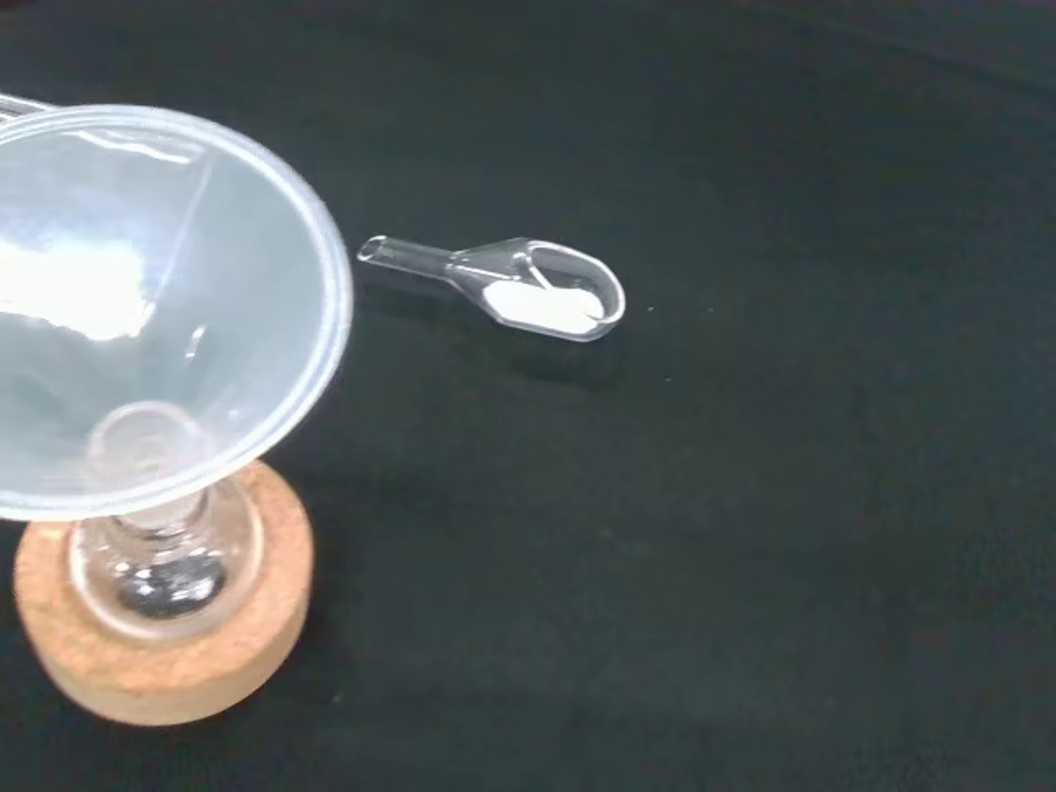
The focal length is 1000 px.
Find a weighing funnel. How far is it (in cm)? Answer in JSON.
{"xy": [530, 296], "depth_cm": 40.7}
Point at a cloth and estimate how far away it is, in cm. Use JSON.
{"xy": [824, 576], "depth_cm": 37.0}
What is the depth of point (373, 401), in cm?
36.7
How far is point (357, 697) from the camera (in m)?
0.309
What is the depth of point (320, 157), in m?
0.432
